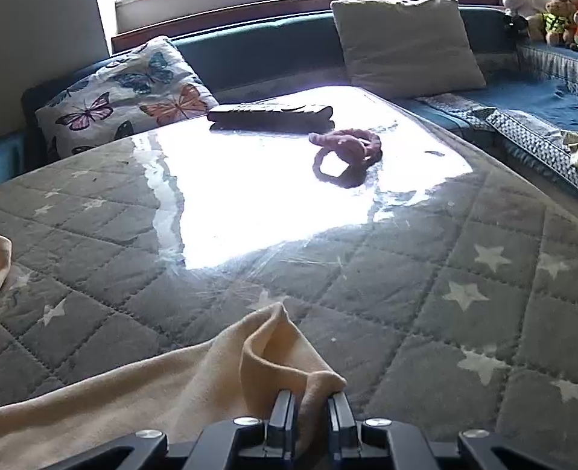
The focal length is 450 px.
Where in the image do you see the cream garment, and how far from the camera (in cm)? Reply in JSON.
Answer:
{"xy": [80, 395], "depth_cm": 15.5}

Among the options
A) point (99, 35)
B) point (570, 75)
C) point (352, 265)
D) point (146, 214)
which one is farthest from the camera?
point (99, 35)

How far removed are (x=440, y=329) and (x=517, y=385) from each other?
1.83 inches

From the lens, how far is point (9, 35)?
5.108 feet

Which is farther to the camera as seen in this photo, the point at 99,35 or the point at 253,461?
the point at 99,35

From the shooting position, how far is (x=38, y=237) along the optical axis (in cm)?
36.4

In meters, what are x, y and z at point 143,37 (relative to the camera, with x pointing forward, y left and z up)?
(1.940, 0.697, 0.966)

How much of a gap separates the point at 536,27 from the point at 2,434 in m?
2.282

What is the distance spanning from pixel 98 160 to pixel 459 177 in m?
0.417

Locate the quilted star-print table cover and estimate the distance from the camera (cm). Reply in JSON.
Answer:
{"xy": [490, 298], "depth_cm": 20.5}

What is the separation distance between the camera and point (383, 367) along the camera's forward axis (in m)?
0.182

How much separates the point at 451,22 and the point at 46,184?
69.78 inches

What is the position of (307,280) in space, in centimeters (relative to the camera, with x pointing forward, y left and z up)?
(24.4, -1.0, -2.5)

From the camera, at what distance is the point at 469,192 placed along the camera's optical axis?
0.302 meters

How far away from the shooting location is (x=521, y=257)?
230 millimetres

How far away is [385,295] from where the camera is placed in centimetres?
22.2

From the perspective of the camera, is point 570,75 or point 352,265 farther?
point 570,75

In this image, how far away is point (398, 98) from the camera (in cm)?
171.5

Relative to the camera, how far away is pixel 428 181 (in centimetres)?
32.4
